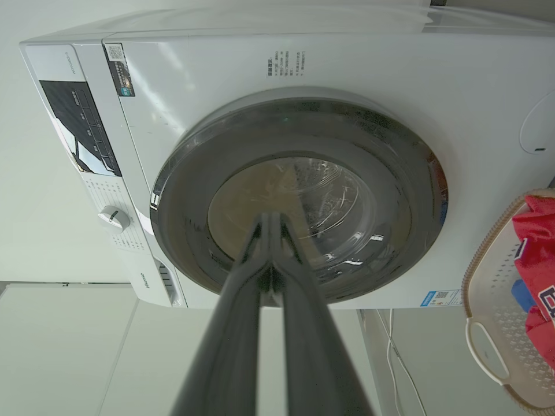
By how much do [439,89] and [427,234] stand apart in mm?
235

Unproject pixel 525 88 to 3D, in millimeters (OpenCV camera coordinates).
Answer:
(341, -165, 388)

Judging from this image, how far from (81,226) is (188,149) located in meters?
1.222

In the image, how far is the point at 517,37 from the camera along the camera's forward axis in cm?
34.8

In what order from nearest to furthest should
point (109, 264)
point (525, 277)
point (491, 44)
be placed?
point (491, 44), point (525, 277), point (109, 264)

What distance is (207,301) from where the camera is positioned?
0.699m

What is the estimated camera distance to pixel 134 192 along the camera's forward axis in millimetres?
491

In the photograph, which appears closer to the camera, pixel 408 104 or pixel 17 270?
pixel 408 104

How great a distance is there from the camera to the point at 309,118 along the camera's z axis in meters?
0.346

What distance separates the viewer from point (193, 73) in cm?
36.2

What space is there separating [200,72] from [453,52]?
1.052 feet

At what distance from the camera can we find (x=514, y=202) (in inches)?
17.02

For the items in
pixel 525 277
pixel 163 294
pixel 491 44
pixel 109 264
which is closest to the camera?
pixel 491 44

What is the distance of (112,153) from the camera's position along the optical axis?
1.446ft

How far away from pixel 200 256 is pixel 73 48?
1.234 ft

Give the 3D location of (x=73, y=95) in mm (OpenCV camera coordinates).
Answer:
(-290, -160, 385)

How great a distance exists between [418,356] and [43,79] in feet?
4.198

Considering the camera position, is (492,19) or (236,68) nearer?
(236,68)

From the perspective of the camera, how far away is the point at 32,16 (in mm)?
759

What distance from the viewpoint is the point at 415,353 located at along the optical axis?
3.465 feet

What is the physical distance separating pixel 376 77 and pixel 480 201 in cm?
31.6

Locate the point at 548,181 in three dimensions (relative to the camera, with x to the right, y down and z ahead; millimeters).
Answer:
(467, -46, 491)
